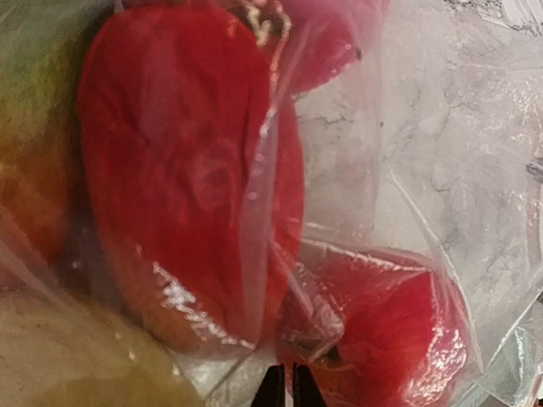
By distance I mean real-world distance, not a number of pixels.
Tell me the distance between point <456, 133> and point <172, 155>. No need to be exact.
19cm
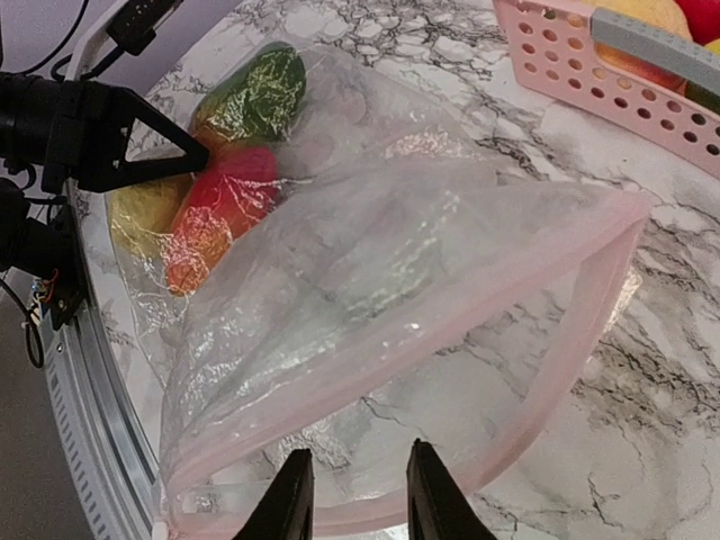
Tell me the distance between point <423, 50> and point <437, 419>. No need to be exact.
26cm
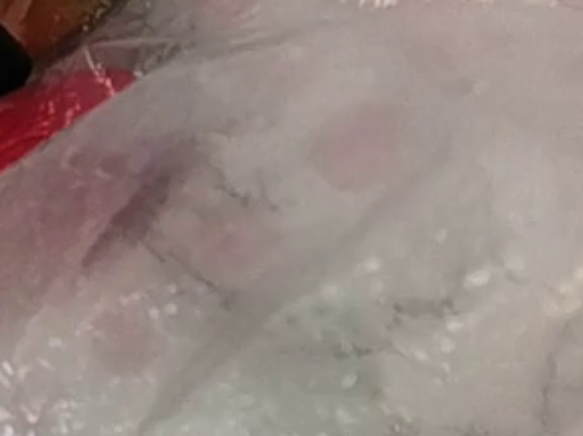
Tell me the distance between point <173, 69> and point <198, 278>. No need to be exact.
7cm
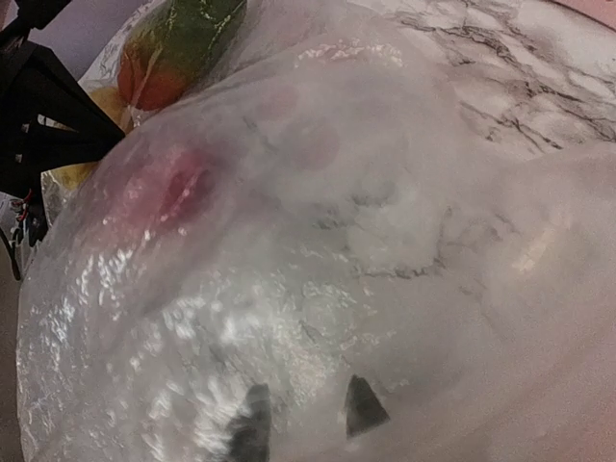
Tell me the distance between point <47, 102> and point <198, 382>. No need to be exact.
16cm
